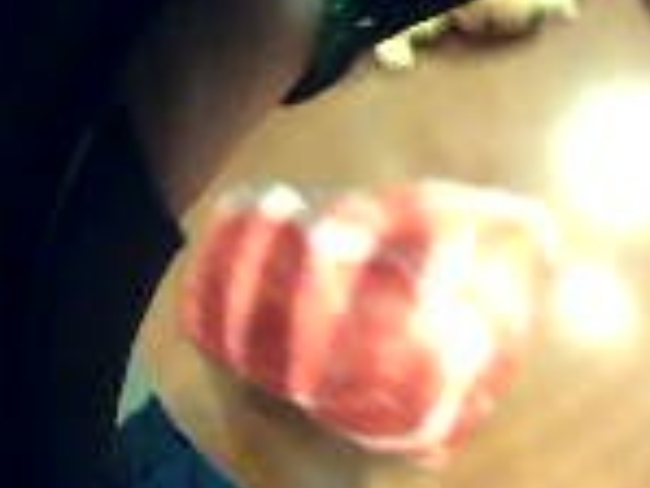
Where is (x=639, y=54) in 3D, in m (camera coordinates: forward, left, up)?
(0.135, -0.138, 0.121)

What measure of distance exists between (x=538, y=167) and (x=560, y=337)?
0.09 meters

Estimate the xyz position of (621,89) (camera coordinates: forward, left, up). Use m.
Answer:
(0.136, -0.129, 0.093)

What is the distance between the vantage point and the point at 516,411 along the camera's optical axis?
14.5 cm

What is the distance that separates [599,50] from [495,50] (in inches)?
2.20

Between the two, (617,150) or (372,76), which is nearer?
(617,150)

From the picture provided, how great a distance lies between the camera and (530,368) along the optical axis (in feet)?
0.47

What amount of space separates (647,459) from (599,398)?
0.05 metres

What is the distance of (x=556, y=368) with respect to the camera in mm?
137

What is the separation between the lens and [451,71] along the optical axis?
173 mm

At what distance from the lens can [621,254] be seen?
0.416 ft

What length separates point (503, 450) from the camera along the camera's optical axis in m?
0.15

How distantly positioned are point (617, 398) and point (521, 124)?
0.497 ft

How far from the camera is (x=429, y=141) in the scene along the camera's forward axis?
0.560ft

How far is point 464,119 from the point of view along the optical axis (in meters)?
0.17

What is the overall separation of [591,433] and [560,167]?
14.1cm

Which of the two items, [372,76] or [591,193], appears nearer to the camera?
[591,193]

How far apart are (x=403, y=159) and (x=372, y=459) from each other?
158mm

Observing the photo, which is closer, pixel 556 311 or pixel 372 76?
pixel 556 311

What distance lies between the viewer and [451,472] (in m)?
0.16

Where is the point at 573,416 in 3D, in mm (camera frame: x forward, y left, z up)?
(131, -116, -86)
